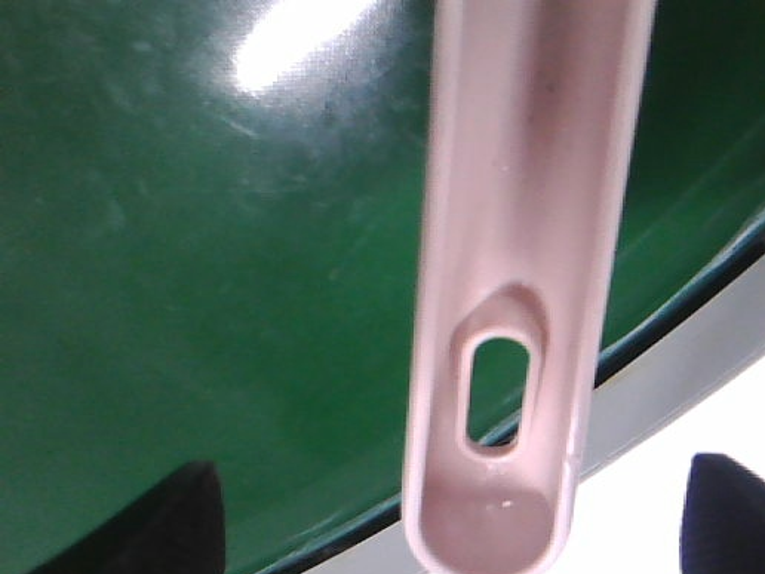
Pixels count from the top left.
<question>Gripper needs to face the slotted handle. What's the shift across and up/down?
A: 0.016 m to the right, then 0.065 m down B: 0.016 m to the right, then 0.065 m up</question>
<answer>B</answer>
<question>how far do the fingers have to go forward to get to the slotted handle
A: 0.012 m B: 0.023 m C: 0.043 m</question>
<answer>C</answer>
